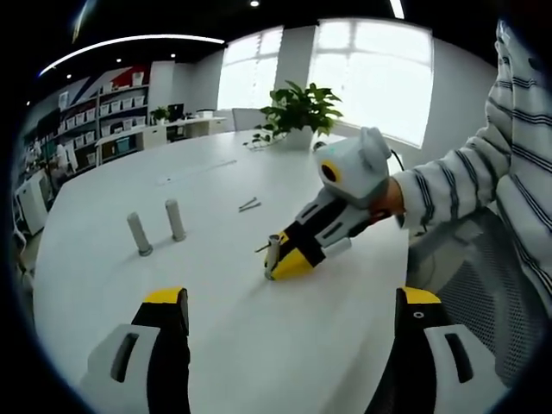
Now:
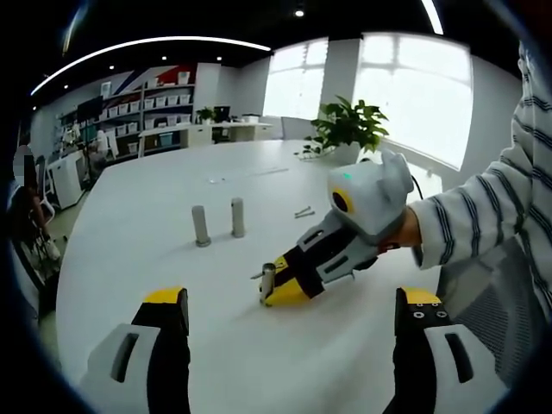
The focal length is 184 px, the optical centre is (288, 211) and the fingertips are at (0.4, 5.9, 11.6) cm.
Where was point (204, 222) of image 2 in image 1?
[141, 230]
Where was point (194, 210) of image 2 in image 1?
[130, 218]
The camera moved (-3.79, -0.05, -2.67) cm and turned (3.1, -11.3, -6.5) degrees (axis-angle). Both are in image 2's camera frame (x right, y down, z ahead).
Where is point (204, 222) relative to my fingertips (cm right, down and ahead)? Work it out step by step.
Match in image 1: (141, 230)
Lens distortion: too large to triangulate
Depth ≈ 25.5 cm
Right of the camera ≈ -12.7 cm
Down from the camera ≈ 1.7 cm
Offset = (right, down, depth) − fingertips = (-12.7, 1.7, 25.5) − (0.4, 5.9, 11.6) = (-13.1, -4.2, 13.9) cm
If I closed now, would that point be between the fingertips? no
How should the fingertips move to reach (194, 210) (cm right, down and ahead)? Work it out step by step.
Match in image 1: (130, 218)
Lens distortion: too large to triangulate
Depth ≈ 24.2 cm
Right of the camera ≈ -13.7 cm
Down from the camera ≈ -0.2 cm
Offset = (right, down, depth) − fingertips = (-13.7, -0.2, 24.2) − (0.4, 5.9, 11.6) = (-14.1, -6.1, 12.6) cm
If I closed now, would that point be between the fingertips? no
